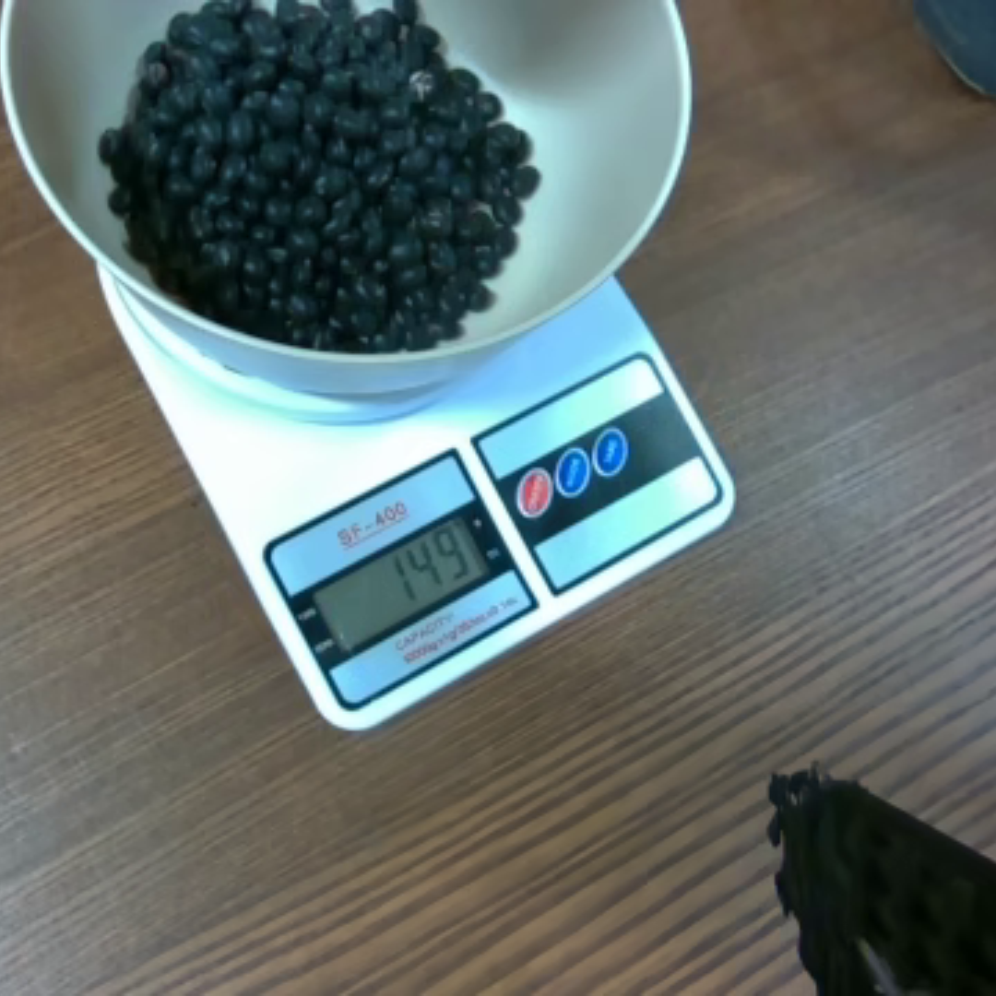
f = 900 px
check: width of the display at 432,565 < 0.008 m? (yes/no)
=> no
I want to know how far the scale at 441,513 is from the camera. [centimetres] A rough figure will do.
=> 28
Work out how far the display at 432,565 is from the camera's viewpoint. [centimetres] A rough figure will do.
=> 27
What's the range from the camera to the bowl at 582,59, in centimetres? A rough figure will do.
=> 26
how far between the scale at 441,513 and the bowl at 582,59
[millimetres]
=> 140
